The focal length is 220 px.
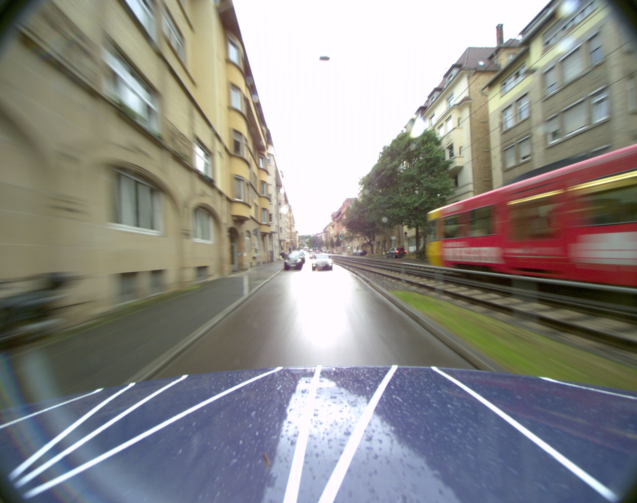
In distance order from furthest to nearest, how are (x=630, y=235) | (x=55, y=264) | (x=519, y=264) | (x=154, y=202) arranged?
1. (x=154, y=202)
2. (x=519, y=264)
3. (x=630, y=235)
4. (x=55, y=264)

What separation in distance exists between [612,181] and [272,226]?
2898 centimetres

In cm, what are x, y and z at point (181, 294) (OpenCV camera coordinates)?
(-514, 151, 831)

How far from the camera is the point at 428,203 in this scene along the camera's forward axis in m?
22.8

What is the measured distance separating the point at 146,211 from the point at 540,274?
41.4 ft

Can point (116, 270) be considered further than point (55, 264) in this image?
Yes

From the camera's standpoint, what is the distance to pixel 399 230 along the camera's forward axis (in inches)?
1707

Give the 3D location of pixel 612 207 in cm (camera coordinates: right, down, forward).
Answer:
(645, -103, 493)

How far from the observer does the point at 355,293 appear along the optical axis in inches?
335

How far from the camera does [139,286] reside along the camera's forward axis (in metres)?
6.52

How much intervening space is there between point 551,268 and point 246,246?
17824 millimetres

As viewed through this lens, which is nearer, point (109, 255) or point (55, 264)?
point (55, 264)

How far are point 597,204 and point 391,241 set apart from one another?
43143mm

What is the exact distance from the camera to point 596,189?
5.18 metres

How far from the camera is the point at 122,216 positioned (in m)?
7.62

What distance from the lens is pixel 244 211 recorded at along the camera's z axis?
15.8 metres

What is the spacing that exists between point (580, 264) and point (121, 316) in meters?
11.5

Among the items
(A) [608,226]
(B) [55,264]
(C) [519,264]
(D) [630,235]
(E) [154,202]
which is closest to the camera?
(B) [55,264]

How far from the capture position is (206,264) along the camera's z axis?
429 inches

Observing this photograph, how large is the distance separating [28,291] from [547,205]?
1268 centimetres

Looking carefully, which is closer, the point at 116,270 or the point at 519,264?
the point at 116,270

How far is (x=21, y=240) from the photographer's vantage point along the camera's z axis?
12.5 ft

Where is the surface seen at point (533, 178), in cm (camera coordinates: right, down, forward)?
(666, -235, 697)
